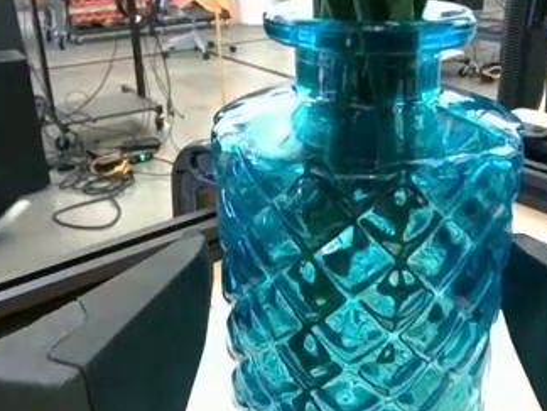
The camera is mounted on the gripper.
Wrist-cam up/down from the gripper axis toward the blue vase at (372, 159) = Up
